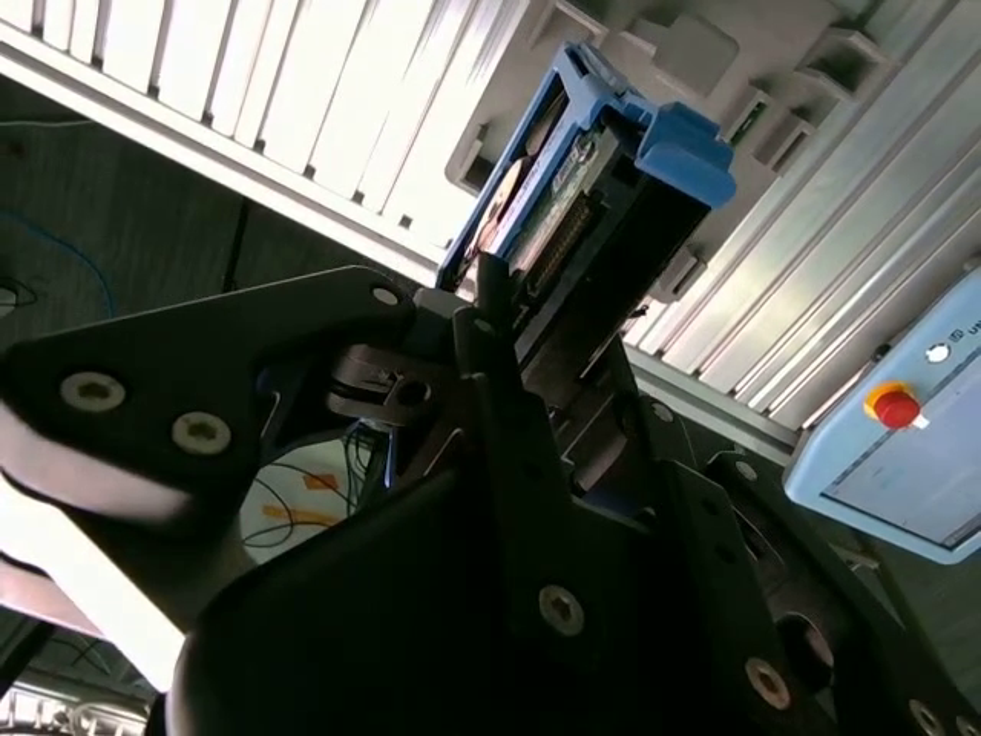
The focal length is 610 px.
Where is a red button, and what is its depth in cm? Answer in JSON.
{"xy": [897, 405], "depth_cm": 46.5}
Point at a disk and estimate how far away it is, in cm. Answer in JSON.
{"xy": [590, 184], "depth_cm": 12.9}
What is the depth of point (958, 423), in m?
0.494
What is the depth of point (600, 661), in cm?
6.6
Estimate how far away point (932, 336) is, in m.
0.449
